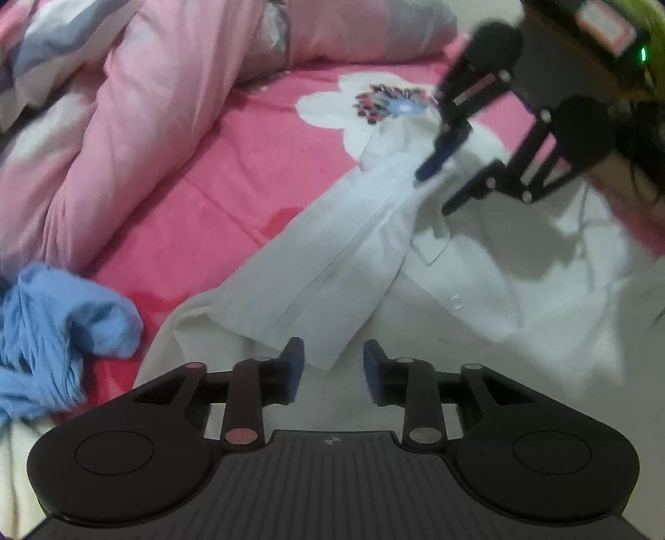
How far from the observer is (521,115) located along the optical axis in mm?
362

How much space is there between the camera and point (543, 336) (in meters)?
0.184

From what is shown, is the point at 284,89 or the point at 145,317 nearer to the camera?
the point at 145,317

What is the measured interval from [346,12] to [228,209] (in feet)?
1.091

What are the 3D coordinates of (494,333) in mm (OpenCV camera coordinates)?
(113, 41, 196)

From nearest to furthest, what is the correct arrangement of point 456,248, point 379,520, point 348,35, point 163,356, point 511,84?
point 379,520
point 511,84
point 163,356
point 456,248
point 348,35

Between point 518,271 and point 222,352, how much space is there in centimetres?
23.2

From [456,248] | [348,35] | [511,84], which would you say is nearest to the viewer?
[511,84]

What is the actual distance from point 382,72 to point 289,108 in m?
0.171

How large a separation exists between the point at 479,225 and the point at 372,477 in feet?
0.798

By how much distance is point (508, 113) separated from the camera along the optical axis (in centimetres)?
36.3

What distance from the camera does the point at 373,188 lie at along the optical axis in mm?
267

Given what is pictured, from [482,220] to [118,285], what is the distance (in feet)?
1.083

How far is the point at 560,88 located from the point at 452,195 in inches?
5.80

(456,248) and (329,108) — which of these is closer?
(456,248)

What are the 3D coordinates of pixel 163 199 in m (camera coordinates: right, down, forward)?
(-0.174, -0.077, 0.272)

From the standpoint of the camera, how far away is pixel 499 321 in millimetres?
200

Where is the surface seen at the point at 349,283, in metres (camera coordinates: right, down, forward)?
(0.010, 0.006, 0.218)

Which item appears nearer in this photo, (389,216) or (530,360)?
(530,360)

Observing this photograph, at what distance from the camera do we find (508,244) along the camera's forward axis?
235 millimetres

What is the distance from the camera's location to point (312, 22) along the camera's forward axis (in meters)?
0.319

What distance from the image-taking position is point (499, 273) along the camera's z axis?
222 mm

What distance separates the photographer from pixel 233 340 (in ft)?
0.643
